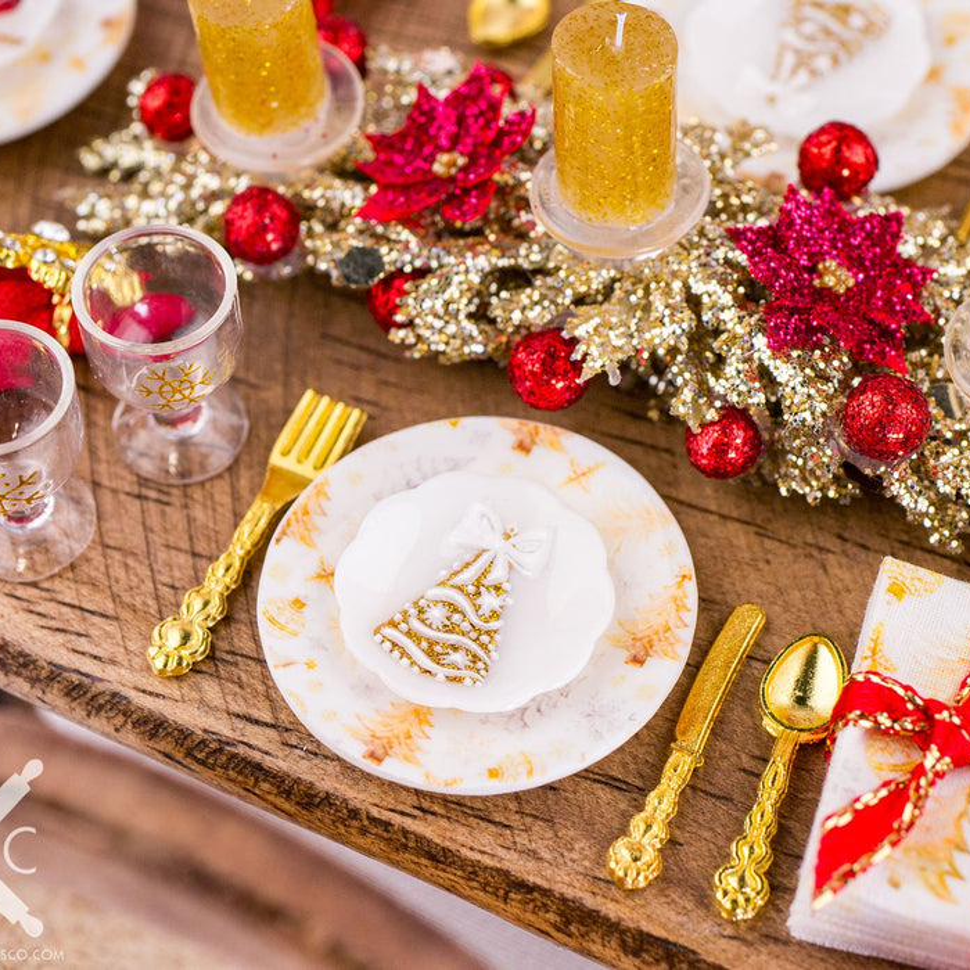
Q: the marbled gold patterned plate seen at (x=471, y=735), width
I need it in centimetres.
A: about 2.4 centimetres
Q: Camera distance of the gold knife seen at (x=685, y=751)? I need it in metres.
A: about 0.104 metres
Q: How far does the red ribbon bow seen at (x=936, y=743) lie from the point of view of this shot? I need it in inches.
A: about 3.8 inches
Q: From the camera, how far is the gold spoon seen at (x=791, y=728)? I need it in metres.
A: about 0.103 metres
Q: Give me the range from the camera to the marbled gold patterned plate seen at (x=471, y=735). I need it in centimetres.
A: about 10.3 centimetres
